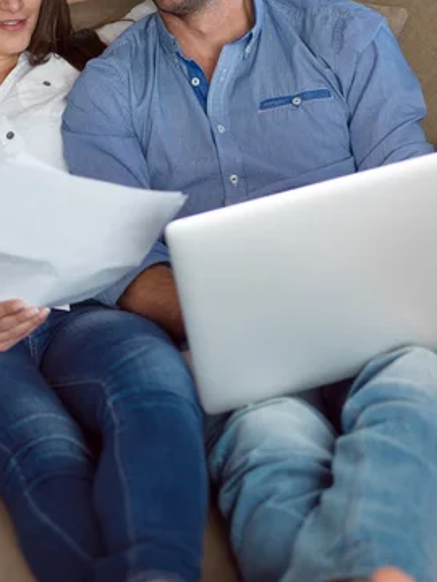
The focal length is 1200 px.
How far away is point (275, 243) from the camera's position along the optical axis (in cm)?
131

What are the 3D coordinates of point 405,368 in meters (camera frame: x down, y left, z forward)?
(0.09, -0.23, 1.44)

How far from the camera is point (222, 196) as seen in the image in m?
1.87

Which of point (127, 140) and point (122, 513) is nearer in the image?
point (122, 513)

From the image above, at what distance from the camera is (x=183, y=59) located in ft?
6.26

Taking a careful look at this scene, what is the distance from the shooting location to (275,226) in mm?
1302

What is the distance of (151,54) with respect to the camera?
193 centimetres

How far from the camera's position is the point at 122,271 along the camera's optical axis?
151 cm

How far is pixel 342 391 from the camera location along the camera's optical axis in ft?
5.30

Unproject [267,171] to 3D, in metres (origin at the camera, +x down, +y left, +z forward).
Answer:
(-0.19, -0.08, 1.87)

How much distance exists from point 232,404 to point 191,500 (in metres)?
0.15

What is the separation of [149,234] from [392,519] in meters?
0.46

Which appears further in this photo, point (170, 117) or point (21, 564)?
point (170, 117)

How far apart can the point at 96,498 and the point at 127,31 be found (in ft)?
3.00

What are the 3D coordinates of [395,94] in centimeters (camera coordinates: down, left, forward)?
(-30, -27, 184)

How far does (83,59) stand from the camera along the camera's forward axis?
205cm

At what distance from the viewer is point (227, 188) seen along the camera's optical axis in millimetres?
1869

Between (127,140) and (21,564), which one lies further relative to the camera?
(127,140)

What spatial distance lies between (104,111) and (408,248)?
683 millimetres

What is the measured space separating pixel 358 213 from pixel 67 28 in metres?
0.91

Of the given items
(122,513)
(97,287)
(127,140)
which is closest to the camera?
(122,513)

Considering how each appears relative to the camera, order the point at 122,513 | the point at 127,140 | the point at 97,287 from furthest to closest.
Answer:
the point at 127,140, the point at 97,287, the point at 122,513

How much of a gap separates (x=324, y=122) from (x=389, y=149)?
12 centimetres
